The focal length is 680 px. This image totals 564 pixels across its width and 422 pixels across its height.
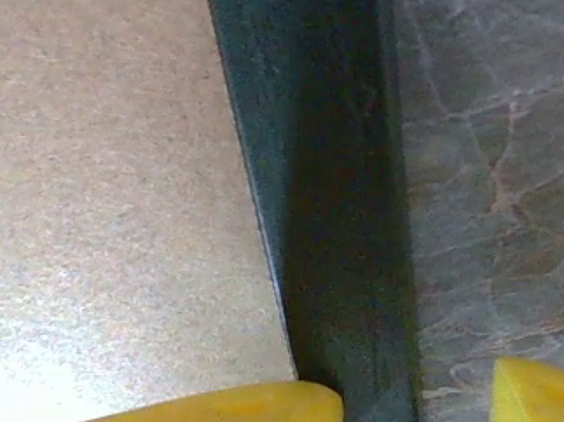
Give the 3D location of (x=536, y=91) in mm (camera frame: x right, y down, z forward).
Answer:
(29, -14, 75)

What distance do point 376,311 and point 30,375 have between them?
57mm

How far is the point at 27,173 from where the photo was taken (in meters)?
0.09

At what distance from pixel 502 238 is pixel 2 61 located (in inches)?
2.57

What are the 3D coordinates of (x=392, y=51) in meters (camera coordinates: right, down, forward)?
(0.012, -0.017, 0.073)

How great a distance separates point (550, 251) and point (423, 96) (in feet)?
0.10

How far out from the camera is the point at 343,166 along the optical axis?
78 millimetres

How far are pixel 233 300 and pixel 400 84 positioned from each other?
0.132 feet

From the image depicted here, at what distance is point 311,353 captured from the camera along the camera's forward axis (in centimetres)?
9.8

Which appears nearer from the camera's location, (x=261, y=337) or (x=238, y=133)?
(x=238, y=133)

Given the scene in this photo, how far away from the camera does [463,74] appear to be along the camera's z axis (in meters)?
0.07

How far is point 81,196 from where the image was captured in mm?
91

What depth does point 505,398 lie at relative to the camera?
0.08 metres

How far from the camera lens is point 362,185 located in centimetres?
8.0

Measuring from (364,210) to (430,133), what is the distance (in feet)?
0.04

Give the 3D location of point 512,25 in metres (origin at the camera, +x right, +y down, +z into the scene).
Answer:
(0.025, -0.020, 0.070)

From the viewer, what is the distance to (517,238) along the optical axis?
0.291 ft

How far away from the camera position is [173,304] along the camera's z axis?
10.1 cm

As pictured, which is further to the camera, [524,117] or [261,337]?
[261,337]
